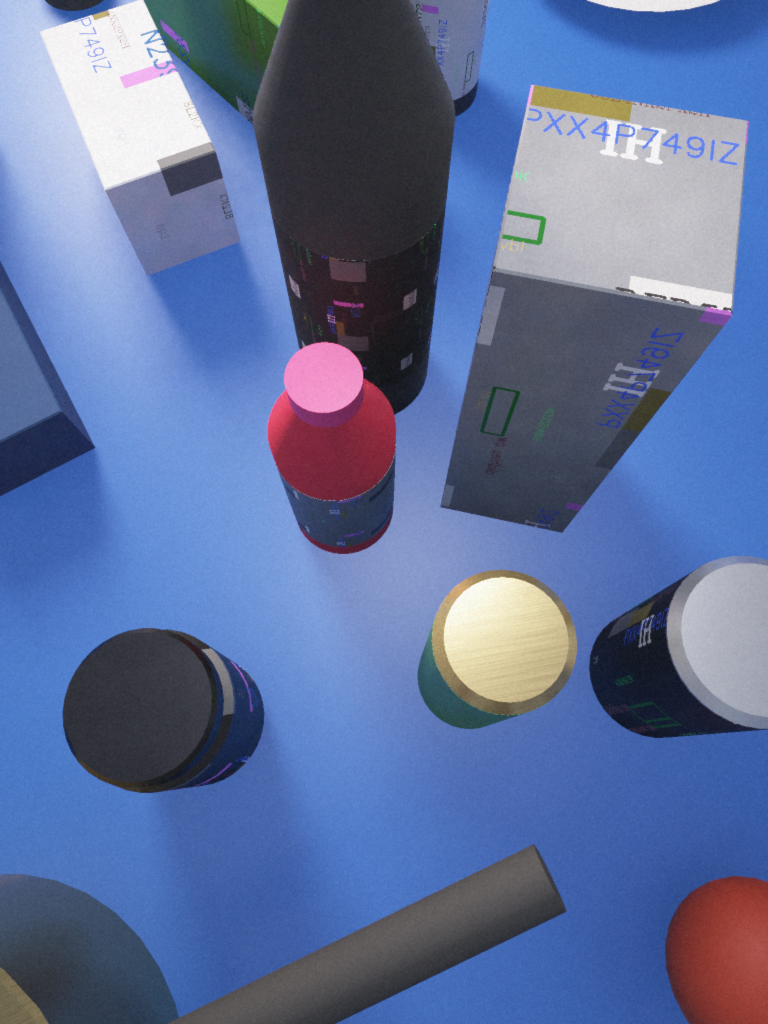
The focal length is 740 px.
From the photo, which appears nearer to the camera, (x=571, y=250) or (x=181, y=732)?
(x=571, y=250)

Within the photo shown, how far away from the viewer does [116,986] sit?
303mm

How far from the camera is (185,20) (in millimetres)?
486

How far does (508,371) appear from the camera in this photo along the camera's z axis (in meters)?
0.270

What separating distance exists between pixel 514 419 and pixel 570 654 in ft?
0.320

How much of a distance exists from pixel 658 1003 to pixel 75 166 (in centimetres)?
59.5

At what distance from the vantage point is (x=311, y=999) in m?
0.235

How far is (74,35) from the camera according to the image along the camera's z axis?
1.437 feet

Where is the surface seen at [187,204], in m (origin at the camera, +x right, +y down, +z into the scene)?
(-0.116, -0.181, 0.436)

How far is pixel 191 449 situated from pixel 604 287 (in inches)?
11.19

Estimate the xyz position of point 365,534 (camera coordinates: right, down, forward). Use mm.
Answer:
(-10, 12, 391)

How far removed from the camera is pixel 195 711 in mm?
284

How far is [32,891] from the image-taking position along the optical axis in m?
0.333

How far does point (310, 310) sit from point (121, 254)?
20.3cm

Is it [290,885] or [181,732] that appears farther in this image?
[290,885]

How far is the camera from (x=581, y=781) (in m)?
0.378

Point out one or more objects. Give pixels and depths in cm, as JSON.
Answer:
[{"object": "bottle", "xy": [334, 449], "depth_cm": 30.1}, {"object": "box", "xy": [143, 136], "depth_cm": 41.4}]

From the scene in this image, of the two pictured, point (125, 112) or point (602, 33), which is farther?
point (602, 33)
